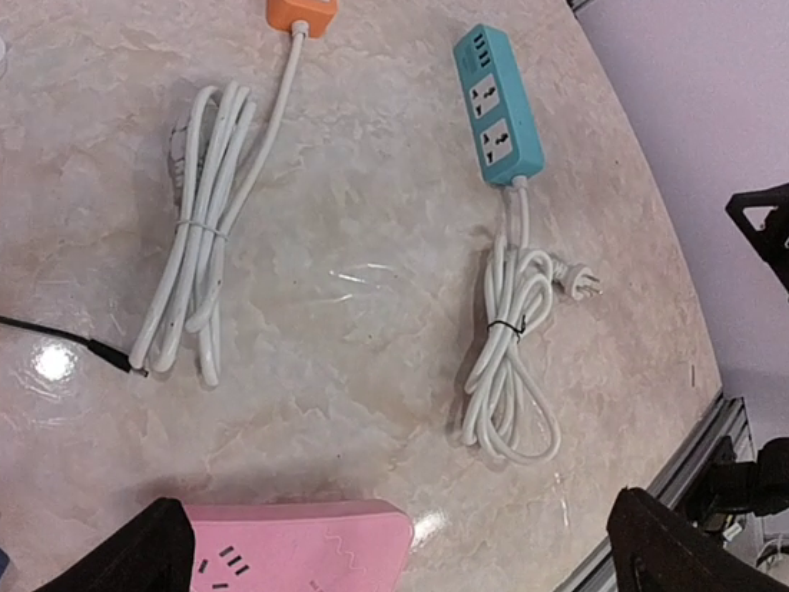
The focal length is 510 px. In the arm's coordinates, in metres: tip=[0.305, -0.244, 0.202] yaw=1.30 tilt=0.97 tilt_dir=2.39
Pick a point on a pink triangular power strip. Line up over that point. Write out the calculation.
Pink triangular power strip: at (298, 559)
Going straight down, the gripper lands at: (198, 480)
Gap right in the image: about 0.043 m
Gap up in the image: about -0.038 m
Image right, in the arm's axes = (cos(yaw), sin(yaw)) = (cos(1.30), sin(1.30)) = (0.267, 0.964)
Image up, in the arm's axes = (-sin(yaw), cos(yaw)) = (-0.964, 0.267)
Move = gap right * image right + gap up * image up = 0.043 * (0.267, 0.964) + (-0.038) * (-0.964, 0.267) = (0.048, 0.031) m
Target = tip + move = (0.305, -0.244) + (0.048, 0.031) = (0.353, -0.213) m
Distance to move = sqrt(0.048^2 + 0.031^2) = 0.057 m
Lined up already (within 0.02 m)? 0.057 >= 0.02, so no
